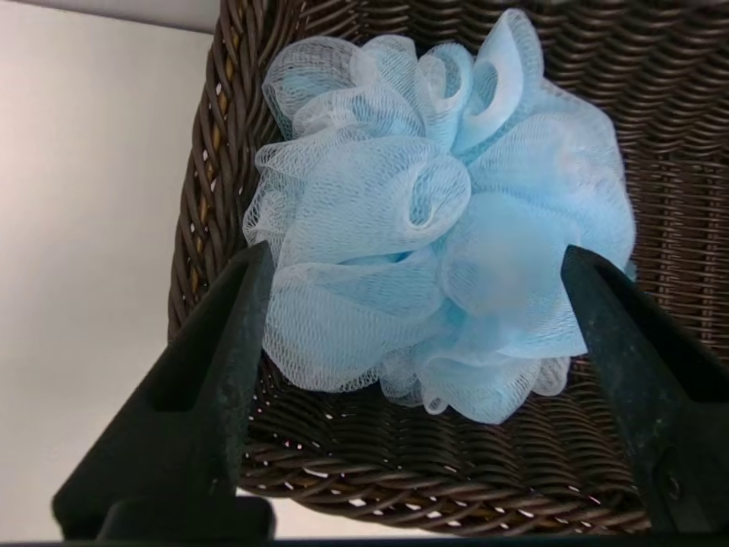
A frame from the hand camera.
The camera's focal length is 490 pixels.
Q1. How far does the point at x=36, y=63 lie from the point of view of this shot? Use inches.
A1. 11.1 inches

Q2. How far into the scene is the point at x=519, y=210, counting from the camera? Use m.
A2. 0.151 meters

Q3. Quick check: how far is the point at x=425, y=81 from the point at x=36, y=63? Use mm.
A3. 248 millimeters

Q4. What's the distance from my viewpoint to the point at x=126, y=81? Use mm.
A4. 281 millimeters

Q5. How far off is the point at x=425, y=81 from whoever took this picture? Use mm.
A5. 156 millimeters

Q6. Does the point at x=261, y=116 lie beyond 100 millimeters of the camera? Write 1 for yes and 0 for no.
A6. 1

